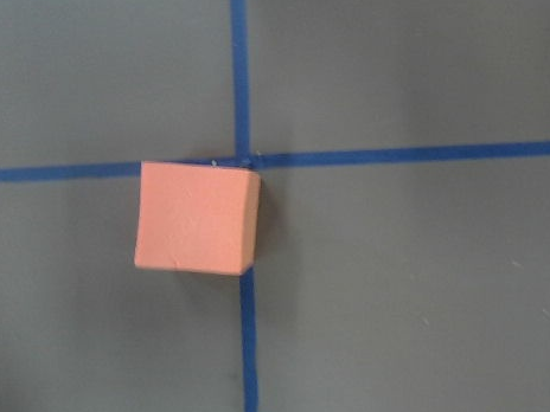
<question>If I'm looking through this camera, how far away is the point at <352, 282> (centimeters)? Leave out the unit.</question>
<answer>36.6</answer>
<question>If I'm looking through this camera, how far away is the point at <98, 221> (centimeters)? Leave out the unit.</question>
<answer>37.8</answer>
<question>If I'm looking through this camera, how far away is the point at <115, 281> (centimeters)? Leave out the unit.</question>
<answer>37.7</answer>
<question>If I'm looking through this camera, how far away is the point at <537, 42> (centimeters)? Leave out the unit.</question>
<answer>35.8</answer>
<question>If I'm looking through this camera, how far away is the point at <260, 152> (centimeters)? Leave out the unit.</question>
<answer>37.0</answer>
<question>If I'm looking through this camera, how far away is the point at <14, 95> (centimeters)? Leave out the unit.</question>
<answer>38.1</answer>
